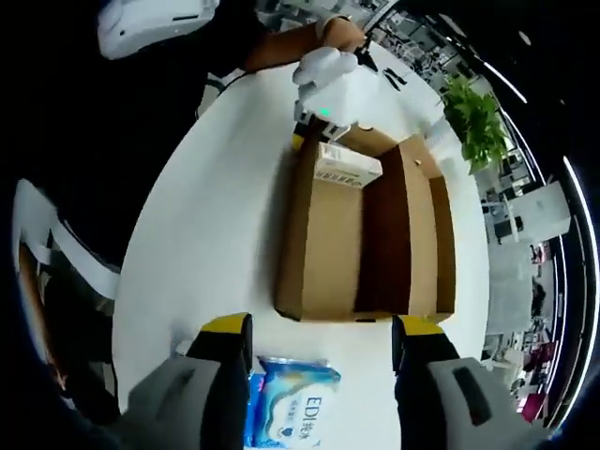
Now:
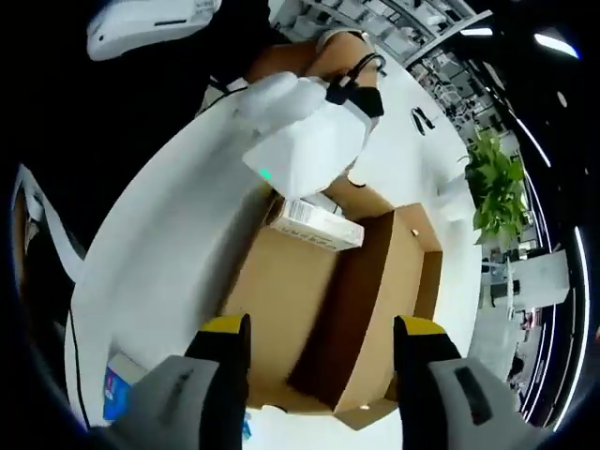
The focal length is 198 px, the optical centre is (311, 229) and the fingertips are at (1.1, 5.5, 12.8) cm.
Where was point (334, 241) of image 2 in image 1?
[361, 175]
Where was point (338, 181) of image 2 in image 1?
[352, 128]
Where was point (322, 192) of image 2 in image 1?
[338, 140]
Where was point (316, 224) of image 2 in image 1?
[347, 159]
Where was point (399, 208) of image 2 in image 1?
[402, 142]
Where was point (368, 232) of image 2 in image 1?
[384, 164]
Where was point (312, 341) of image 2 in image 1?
[364, 269]
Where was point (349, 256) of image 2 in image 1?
[373, 187]
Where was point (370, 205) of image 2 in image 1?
[379, 143]
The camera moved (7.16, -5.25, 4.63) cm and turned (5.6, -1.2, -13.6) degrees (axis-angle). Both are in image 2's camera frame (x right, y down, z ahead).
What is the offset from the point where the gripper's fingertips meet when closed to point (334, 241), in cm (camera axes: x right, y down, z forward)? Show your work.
Same point in image 1: (361, 175)
Lens distortion: too large to triangulate
Depth ≈ 25.8 cm
Right of the camera = (x - centre x) * depth / focal length = (334 - 311) * 25.8 / 198 = 3.0 cm
Down from the camera = (y - centre y) * depth / focal length = (241 - 229) * 25.8 / 198 = 1.6 cm
Offset = (right, down, depth) - fingertips = (3.0, 1.6, 25.8) - (1.1, 5.5, 12.8) = (1.9, -3.9, 13.0) cm
Between the fingers? no
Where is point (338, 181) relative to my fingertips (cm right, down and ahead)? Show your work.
Same point in image 1: (352, 128)
Lens distortion: too large to triangulate
Depth ≈ 25.9 cm
Right of the camera ≈ 3.7 cm
Down from the camera ≈ -6.5 cm
Offset = (right, down, depth) - fingertips = (3.7, -6.5, 25.9) - (1.1, 5.5, 12.8) = (2.6, -12.0, 13.1) cm
Between the fingers? no
